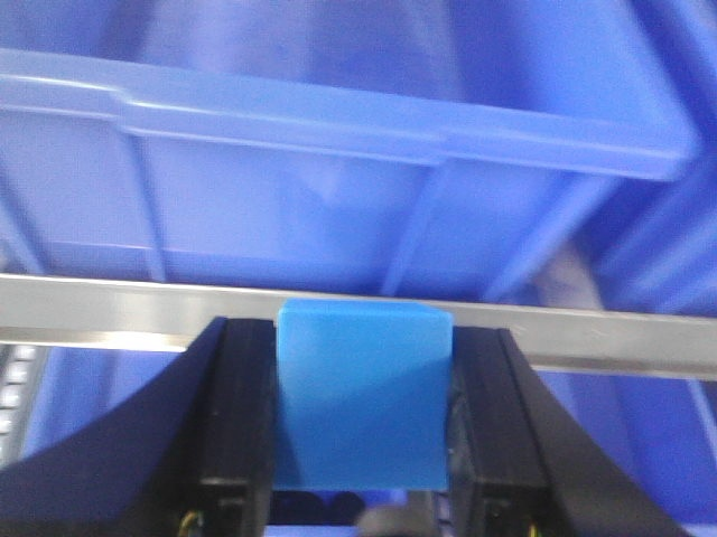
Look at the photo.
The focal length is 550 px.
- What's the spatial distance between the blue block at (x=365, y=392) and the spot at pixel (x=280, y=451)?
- From the blue block at (x=365, y=392) to the spot at pixel (x=280, y=451) it is 2.0cm.
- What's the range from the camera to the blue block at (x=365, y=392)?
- From the lens, the blue block at (x=365, y=392) is about 10.6cm away.
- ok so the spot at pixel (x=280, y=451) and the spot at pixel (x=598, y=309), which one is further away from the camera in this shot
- Comparing the spot at pixel (x=280, y=451) with the spot at pixel (x=598, y=309), the object at greater depth is the spot at pixel (x=598, y=309).
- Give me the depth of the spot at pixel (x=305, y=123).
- In camera coordinates, the spot at pixel (x=305, y=123) has a depth of 21.4cm.
